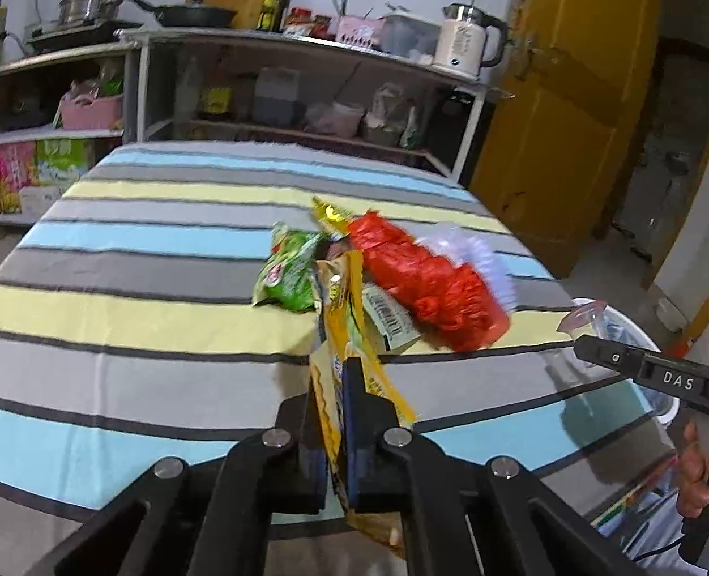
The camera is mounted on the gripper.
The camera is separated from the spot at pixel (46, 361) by 5.6 in.
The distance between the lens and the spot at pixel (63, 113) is 26.1 in.
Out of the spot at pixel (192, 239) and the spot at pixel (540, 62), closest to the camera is the spot at pixel (192, 239).
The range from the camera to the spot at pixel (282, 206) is 14.3 in.
